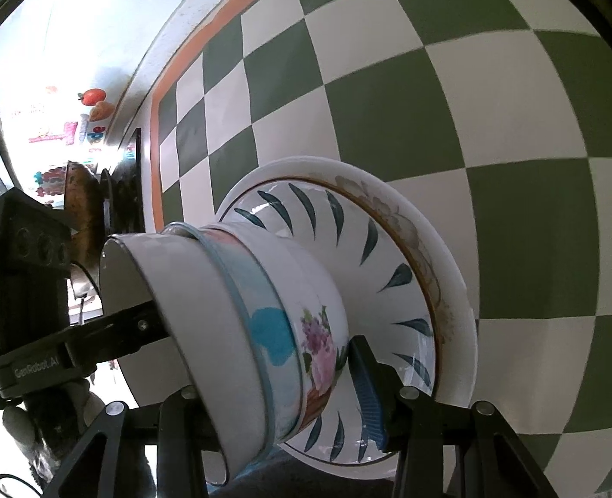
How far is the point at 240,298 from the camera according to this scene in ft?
0.259

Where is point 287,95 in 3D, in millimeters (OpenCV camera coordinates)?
(-13, -116, 177)

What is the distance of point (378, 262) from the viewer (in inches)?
4.56

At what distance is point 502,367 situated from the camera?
0.104 m

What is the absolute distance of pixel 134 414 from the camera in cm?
6.2

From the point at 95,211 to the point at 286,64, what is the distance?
416 mm

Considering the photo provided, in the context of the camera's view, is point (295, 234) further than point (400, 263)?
Yes

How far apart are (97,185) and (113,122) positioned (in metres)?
0.178

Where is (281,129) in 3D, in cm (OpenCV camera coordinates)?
(-1.8, -8.9, 18.4)

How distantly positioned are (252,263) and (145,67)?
18.03 inches

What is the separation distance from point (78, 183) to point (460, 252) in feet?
1.777

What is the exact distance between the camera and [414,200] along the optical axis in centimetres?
13.2

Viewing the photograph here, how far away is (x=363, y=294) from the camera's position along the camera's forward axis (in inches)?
5.02

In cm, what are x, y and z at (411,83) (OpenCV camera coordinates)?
(5.9, -9.4, 12.1)

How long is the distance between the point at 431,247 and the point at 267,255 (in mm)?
60

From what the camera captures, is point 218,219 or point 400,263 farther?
point 218,219

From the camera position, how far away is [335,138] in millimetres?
157

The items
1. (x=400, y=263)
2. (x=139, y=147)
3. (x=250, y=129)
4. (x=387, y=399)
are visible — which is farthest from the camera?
(x=139, y=147)

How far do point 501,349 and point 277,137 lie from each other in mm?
200

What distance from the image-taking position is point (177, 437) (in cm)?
5.2

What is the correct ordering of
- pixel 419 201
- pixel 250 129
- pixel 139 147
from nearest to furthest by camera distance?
pixel 419 201 < pixel 250 129 < pixel 139 147

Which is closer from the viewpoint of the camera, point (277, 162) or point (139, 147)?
point (277, 162)

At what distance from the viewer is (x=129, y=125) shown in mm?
462
